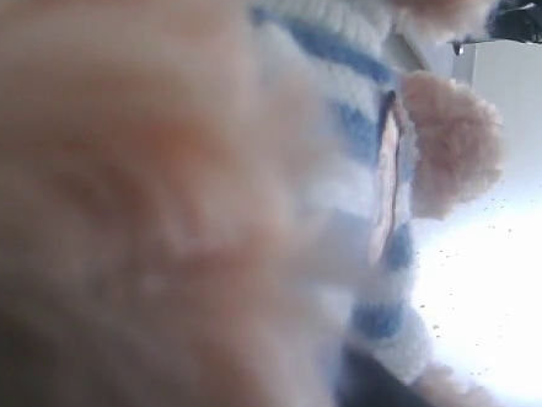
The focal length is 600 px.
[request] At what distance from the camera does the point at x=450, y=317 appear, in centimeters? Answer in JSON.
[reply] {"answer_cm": 47.6}
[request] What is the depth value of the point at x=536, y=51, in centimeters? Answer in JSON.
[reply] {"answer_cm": 89.2}
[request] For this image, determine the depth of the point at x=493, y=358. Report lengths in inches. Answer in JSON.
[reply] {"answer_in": 20.5}
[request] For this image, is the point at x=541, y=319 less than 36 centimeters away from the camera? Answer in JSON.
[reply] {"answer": false}
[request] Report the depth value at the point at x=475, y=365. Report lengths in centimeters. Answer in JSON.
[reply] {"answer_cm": 49.1}
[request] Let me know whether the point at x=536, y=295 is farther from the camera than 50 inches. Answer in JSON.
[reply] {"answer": false}
